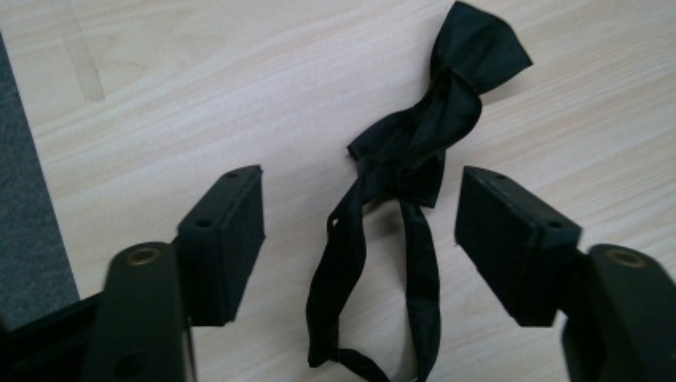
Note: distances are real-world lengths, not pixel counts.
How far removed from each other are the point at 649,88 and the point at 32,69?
1.037ft

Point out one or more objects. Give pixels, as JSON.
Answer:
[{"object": "black bow tie", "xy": [415, 152]}]

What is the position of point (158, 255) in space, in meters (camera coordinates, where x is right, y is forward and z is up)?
(-0.037, 0.071, -0.013)

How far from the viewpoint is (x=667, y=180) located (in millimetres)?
174

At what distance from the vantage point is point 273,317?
0.15 m

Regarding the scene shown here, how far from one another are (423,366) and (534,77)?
0.15 m

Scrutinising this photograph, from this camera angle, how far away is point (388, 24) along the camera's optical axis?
0.18m

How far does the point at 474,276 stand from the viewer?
0.528ft

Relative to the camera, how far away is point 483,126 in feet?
0.57

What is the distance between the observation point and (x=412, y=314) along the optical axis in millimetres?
155

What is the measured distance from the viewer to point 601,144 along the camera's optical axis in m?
0.18

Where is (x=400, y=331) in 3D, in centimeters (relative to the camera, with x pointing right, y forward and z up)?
(2.8, 15.5, -6.3)

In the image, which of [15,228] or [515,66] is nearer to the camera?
[515,66]

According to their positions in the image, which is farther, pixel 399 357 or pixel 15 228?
pixel 15 228

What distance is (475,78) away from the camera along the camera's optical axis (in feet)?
0.56

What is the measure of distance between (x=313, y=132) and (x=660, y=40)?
196 millimetres

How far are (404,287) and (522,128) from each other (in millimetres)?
100

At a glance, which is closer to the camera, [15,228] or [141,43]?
[141,43]
